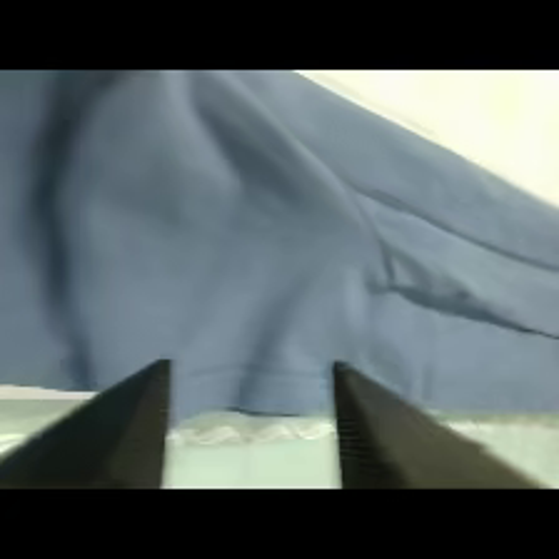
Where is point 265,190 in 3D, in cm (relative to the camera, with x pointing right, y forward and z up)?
(0.3, 30.7, 5.0)

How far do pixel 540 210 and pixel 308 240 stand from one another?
22.5 centimetres

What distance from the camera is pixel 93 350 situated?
26.4 cm

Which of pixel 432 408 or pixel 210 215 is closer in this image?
pixel 210 215

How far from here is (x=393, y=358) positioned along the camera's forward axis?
37.4 cm

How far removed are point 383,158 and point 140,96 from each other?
0.153m

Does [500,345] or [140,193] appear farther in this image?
[500,345]

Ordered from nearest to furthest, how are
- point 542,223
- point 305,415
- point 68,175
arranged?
point 68,175, point 305,415, point 542,223

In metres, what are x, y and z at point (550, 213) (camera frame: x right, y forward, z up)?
(0.221, 0.458, 0.058)

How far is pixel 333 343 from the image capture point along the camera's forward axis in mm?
345

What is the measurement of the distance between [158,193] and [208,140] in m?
0.037

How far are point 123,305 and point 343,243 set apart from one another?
134mm

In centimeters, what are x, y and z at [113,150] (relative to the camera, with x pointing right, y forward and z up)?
(-6.4, 26.0, 6.0)

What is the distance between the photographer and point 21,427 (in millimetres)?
250

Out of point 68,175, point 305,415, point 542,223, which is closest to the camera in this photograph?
point 68,175

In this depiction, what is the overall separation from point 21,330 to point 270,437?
0.146m

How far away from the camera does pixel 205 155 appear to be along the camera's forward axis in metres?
0.286

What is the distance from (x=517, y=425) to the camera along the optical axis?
464 millimetres

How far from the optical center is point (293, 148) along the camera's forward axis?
12.39 inches

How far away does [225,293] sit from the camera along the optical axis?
30.0 cm

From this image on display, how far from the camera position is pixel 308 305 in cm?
33.1

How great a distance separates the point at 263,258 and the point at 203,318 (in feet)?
0.149

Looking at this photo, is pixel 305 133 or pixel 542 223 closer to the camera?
pixel 305 133
